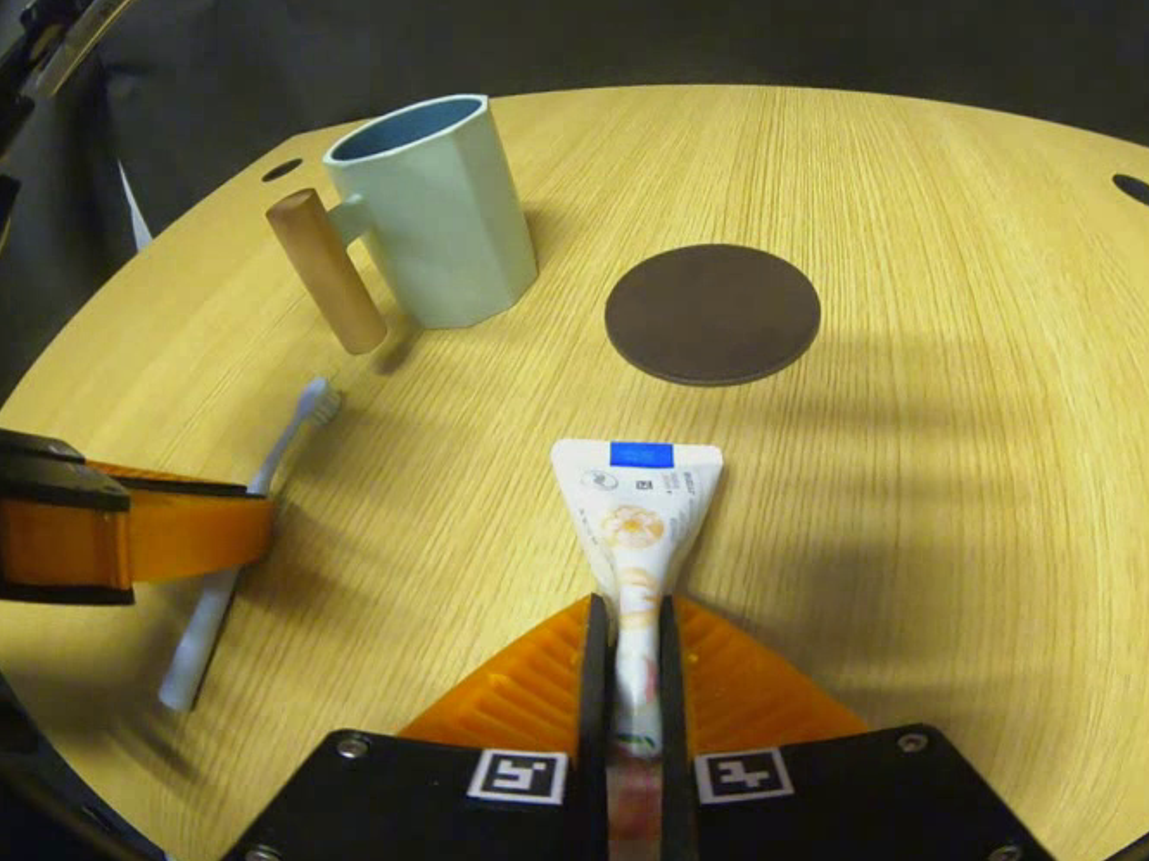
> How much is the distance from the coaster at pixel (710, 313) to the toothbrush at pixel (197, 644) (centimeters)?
About 25.7 cm.
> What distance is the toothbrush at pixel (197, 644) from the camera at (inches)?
I'd say 5.3 in.
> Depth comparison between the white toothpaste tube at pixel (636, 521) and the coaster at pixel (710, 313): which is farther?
It's the coaster.
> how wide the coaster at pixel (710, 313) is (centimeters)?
I'd say 8.9 cm.
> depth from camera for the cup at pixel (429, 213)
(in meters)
It's roughly 0.197 m from the lens.
